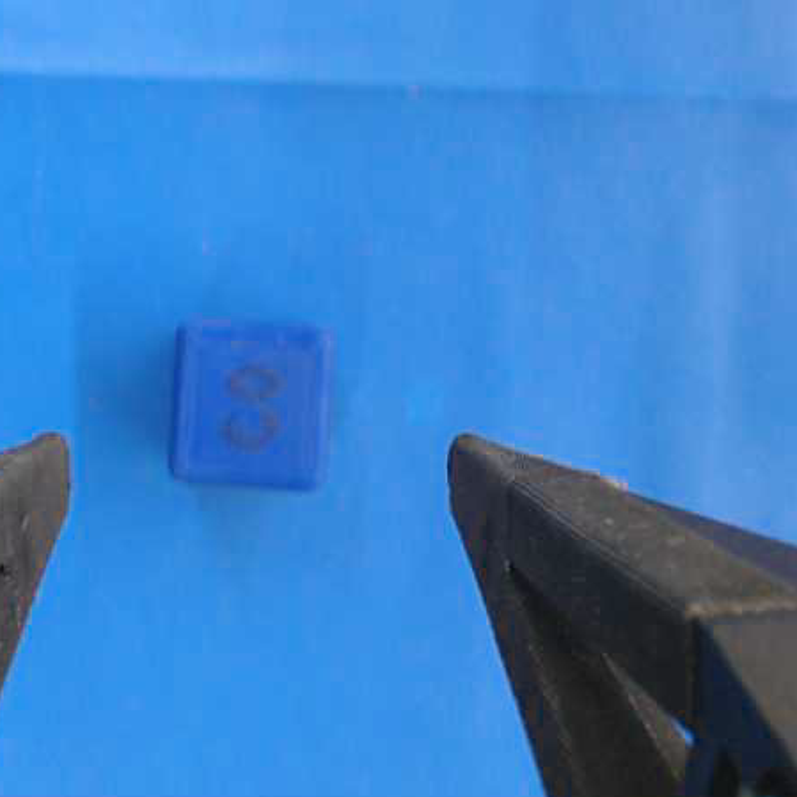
Query: How wide is the blue block from the gripper's point of view?
Result: 3.7 cm.
Query: What's the range from the camera to the blue block?
Result: 27.3 cm.
